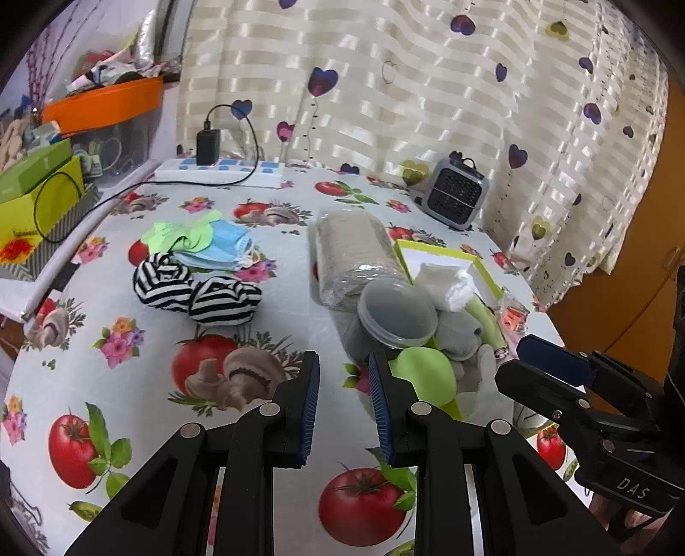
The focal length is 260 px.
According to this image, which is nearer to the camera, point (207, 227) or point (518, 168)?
point (207, 227)

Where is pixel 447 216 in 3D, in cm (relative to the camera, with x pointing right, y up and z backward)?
(22.1, 15.5, -50.5)

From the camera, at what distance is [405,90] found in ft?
1.399

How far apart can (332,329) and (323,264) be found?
0.217ft

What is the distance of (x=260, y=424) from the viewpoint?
0.229 ft

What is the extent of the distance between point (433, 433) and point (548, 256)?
1.069 m

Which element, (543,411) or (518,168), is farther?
(518,168)

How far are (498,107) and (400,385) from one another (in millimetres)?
691

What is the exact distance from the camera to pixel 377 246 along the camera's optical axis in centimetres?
25.8

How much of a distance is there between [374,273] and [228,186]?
34.1 cm

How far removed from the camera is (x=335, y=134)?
0.494 meters

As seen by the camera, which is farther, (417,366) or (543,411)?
(417,366)

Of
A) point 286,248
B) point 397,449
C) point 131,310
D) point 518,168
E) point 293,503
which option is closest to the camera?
point 397,449

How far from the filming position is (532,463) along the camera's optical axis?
0.046 meters

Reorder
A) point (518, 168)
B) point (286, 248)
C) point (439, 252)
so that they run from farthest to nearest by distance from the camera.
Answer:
1. point (518, 168)
2. point (439, 252)
3. point (286, 248)

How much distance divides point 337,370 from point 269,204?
29.3 cm

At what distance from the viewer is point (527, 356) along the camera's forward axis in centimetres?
13.5

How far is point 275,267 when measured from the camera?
297mm

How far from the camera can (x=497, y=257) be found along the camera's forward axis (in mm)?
486

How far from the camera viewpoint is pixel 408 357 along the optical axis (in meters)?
0.181

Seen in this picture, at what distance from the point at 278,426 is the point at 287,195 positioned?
0.424 meters

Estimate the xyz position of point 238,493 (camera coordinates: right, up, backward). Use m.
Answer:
(-0.024, -0.047, -0.044)

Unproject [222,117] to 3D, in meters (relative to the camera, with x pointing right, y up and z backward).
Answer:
(-0.249, 0.362, -0.423)
